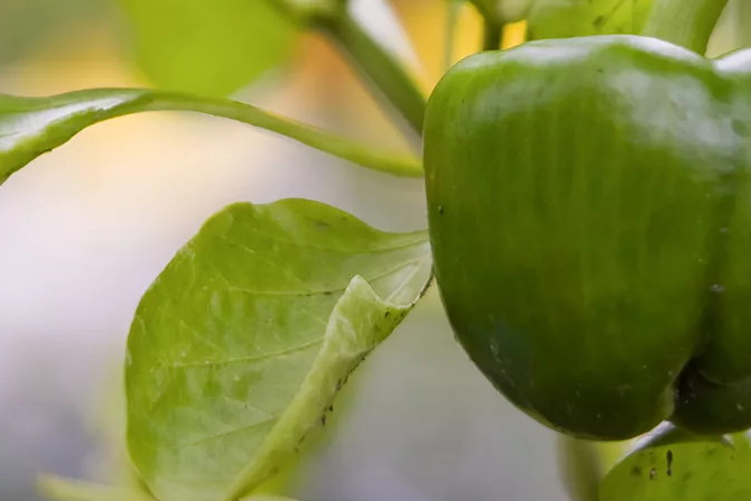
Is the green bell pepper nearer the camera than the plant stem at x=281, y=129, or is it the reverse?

The green bell pepper.

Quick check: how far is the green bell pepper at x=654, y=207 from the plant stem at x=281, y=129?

11.2 cm.

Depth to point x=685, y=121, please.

35.9 cm.

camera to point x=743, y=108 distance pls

36.4 cm.

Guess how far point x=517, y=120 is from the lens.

36.1 cm.

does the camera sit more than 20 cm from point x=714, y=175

Yes.

